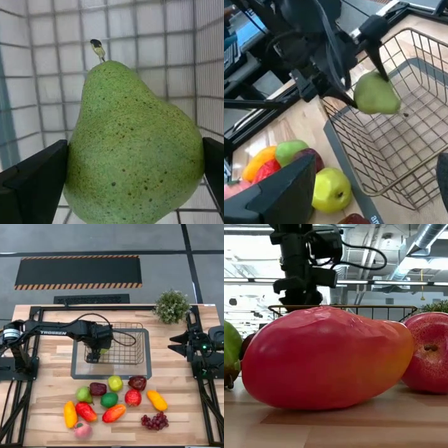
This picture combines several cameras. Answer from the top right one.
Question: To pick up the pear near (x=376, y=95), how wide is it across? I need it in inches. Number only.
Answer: 2.9

